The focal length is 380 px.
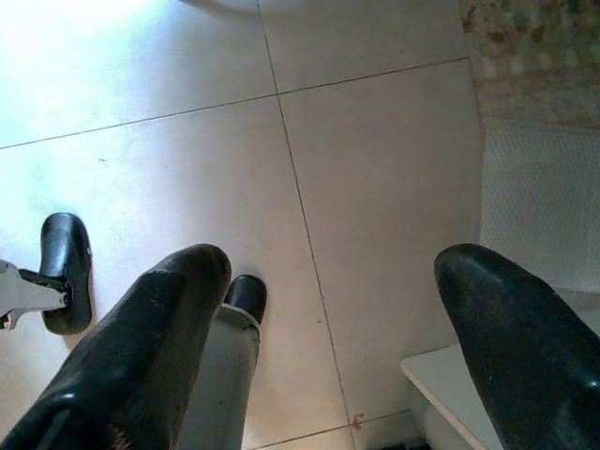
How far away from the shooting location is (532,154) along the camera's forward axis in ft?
2.09

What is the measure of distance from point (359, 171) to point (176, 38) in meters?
0.37

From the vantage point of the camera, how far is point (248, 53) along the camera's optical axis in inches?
24.28

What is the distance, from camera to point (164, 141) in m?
0.62

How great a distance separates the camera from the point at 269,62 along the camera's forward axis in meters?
0.62

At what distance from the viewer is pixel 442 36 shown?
633 millimetres

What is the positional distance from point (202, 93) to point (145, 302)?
0.61 metres

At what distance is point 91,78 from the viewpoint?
612 mm

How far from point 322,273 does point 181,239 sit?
240 mm

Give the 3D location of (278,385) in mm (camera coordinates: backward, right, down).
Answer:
(-651, -34, 291)

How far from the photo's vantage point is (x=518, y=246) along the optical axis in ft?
2.09

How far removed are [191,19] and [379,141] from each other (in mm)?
364

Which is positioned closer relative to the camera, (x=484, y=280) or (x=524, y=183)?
(x=484, y=280)

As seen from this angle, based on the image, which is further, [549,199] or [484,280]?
[549,199]

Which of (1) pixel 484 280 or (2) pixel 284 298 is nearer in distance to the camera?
(1) pixel 484 280

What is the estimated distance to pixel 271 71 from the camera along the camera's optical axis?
0.62 m

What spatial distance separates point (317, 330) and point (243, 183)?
0.918 ft

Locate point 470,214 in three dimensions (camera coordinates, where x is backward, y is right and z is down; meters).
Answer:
(-0.636, 0.290, -0.006)

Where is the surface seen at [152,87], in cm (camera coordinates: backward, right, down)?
(-61.4, -23.8, -21.1)

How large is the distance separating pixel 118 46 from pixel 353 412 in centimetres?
73.0

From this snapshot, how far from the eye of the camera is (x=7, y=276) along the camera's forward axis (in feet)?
1.62
